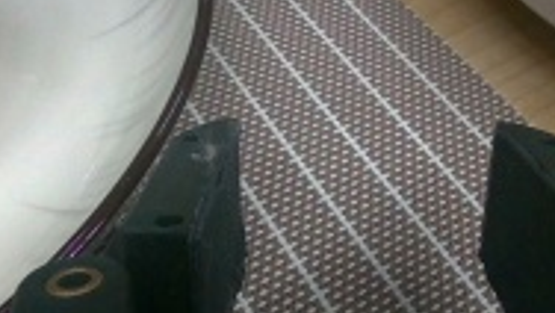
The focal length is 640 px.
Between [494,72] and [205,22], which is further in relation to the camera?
[494,72]

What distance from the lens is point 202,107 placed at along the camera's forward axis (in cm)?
14.5

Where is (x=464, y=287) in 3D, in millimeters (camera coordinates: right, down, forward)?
(35, 25, 119)

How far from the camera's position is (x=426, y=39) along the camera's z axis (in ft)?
0.52

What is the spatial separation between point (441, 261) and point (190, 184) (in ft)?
0.21

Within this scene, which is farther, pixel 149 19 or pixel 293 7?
pixel 293 7

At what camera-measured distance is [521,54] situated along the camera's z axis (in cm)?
15.6

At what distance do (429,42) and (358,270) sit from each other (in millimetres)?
66

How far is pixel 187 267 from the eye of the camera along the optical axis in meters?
0.07

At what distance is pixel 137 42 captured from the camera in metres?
0.14

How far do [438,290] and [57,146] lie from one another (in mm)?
79

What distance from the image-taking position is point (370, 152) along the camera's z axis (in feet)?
0.45

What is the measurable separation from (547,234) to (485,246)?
19 millimetres

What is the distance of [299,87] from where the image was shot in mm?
148

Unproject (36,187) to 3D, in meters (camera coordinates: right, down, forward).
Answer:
(-0.045, 0.006, 0.123)

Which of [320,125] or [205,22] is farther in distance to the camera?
[320,125]

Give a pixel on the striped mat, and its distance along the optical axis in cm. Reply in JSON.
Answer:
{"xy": [376, 243], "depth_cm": 12.4}

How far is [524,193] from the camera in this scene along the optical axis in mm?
84
